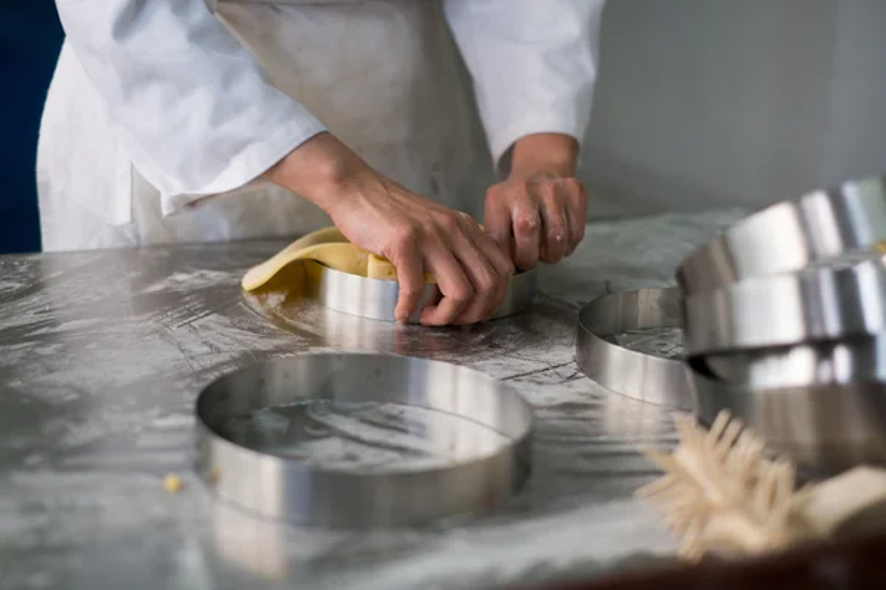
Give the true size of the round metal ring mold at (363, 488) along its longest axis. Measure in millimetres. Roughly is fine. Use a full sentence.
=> The overall length of the round metal ring mold at (363, 488) works out to 195mm.
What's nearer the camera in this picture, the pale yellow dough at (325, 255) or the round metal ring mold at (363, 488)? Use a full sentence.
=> Between the pale yellow dough at (325, 255) and the round metal ring mold at (363, 488), the one that comes first in depth is the round metal ring mold.
